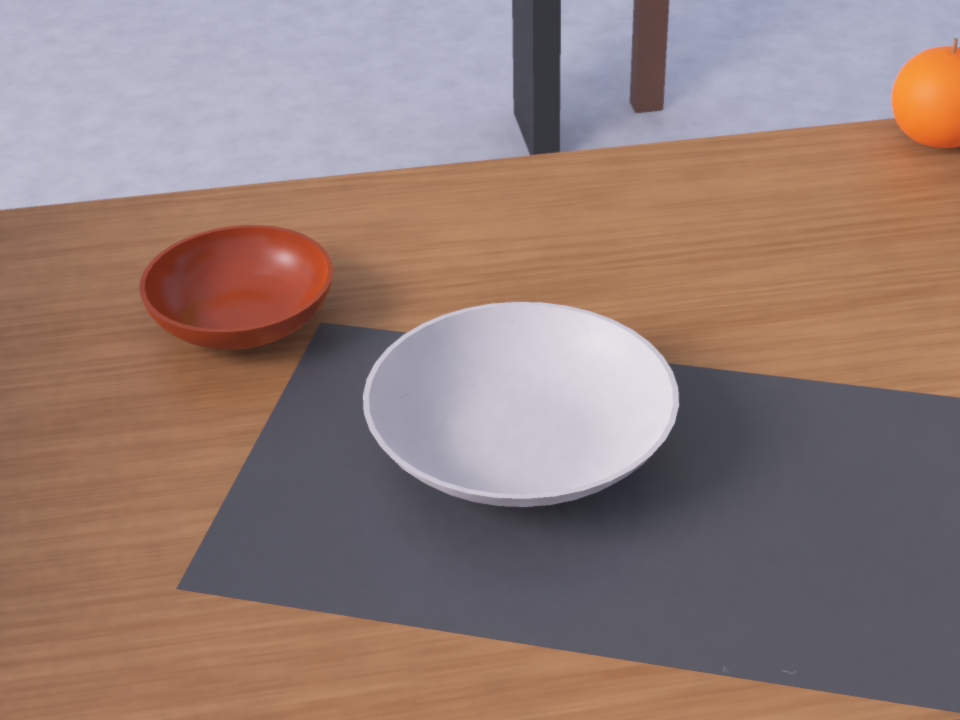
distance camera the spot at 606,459 In camera coordinates, the spot at 606,459 has a depth of 75.6 centimeters.
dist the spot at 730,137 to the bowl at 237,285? From the spot at 730,137 to the bowl at 237,285 it is 37.2 centimeters.
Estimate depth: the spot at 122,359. The distance from the camera to the spot at 122,359 is 84.7 centimeters.
